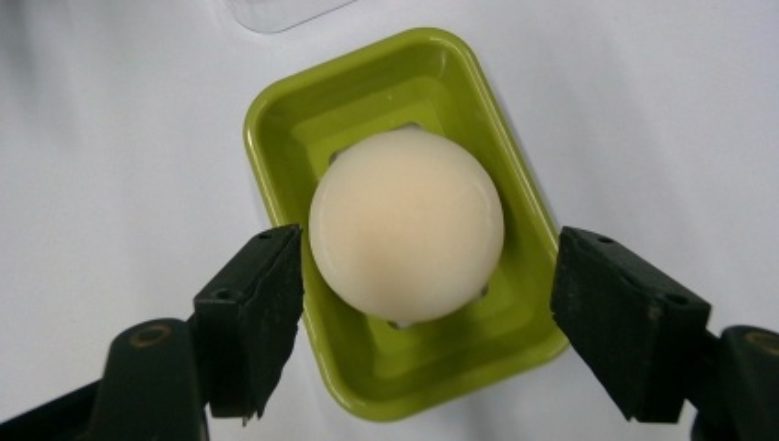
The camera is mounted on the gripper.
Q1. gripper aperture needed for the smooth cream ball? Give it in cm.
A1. 6.4 cm

